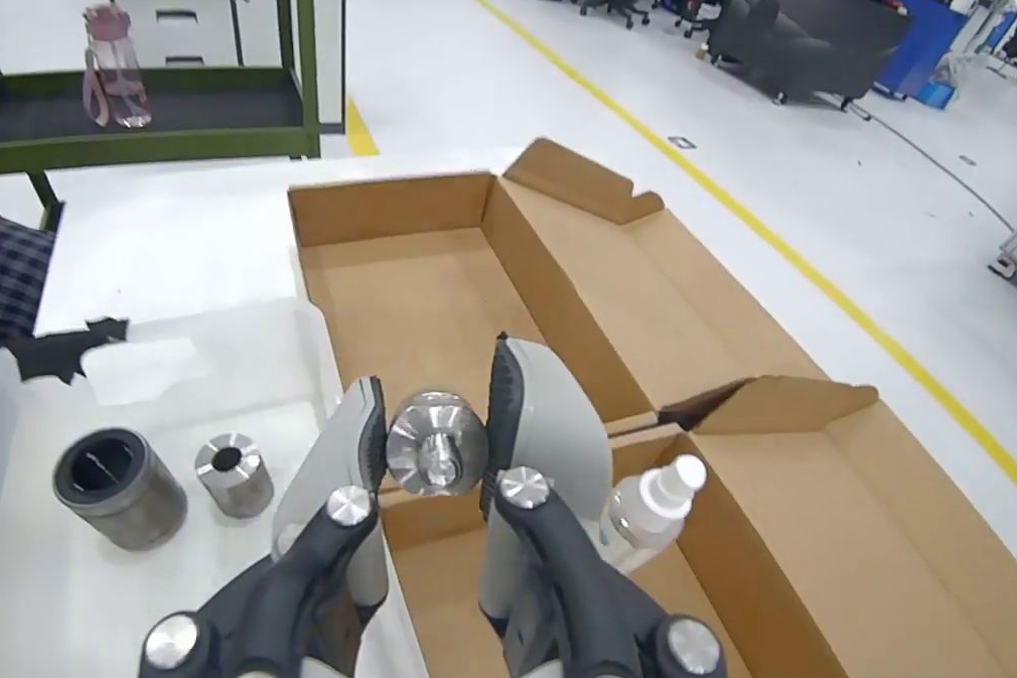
estimated width of the dark sleeve - 2.1 inches.
distant one of the small steel cylinder, the white bottle - The small steel cylinder.
camera-to-dark sleeve distance - 10.3 inches.
the dark sleeve measured length - 3.2 inches.
length of the small steel cylinder - 2.4 inches.
